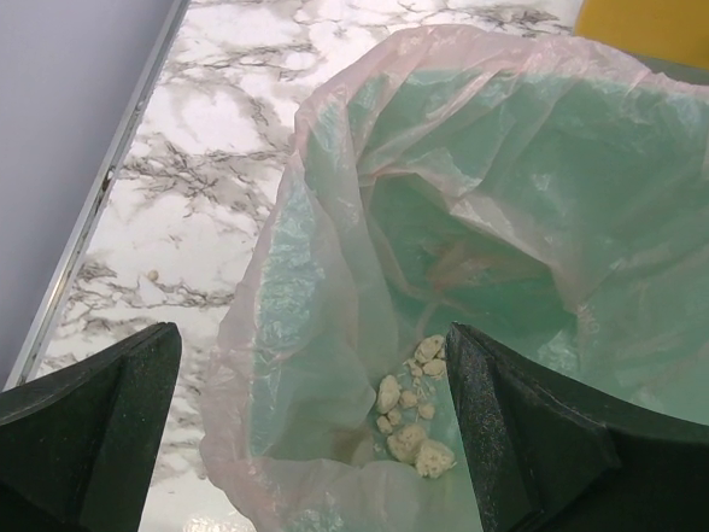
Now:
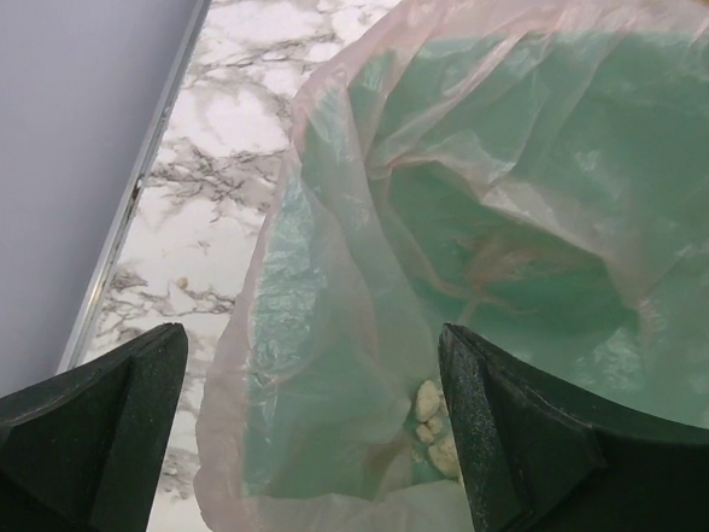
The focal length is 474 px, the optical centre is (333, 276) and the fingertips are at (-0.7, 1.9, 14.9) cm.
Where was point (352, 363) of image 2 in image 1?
[338, 348]
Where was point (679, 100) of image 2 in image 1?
[617, 137]
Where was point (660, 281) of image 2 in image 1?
[596, 289]
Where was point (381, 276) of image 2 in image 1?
[365, 273]
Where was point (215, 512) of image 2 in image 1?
[221, 472]
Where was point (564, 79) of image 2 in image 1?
[527, 111]
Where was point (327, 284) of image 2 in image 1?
[324, 275]
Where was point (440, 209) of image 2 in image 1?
[412, 217]
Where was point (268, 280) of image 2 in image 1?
[273, 269]
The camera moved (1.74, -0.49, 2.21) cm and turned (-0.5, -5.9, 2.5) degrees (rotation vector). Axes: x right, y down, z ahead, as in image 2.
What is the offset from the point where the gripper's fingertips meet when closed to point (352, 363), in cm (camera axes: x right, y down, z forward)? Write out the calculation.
In image 1: (338, 348)
Lens distortion: small
Without the rotation = (338, 348) rotated by (0.5, 5.9, -2.5) degrees = (390, 343)
Parallax in x = 390 - 352 = 38 px
Pixels from centre = 390 - 333 = 57 px
Depth = (focal length * move right - pixels from centre * move ahead) / parallax = (474 * 1.74 - 57 * 2.21) / 38 = (824.76 - 125.97) / 38 = 698.79 / 38 = 18.4 cm
Right of the camera = (x - centre x) * depth / focal length = (352 - 333) * 18.4 / 474 = 0.7 cm
Down from the camera = (y - centre y) * depth / focal length = (363 - 276) * 18.4 / 474 = 3.4 cm
From the fingertips = (right, down, depth) - fingertips = (0.7, 3.4, 18.4) - (-0.7, 1.9, 14.9) = (1.4, 1.5, 3.5) cm
Between the fingers? no
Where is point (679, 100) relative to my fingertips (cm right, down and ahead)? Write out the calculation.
In image 1: (617, 137)
Lens distortion: small
Without the rotation = (617, 137) rotated by (0.5, 5.9, -2.5) degrees = (682, 108)
Parallax in y = 108 - 100 = 8 px, too small to triangulate
Depth by eye: about 18.8 cm
Right of the camera: about 13.9 cm
Down from the camera: about -7.1 cm
From the fingertips = (right, down, depth) - fingertips = (13.9, -7.1, 18.8) - (-0.7, 1.9, 14.9) = (14.6, -9.0, 3.9) cm
Between the fingers? no
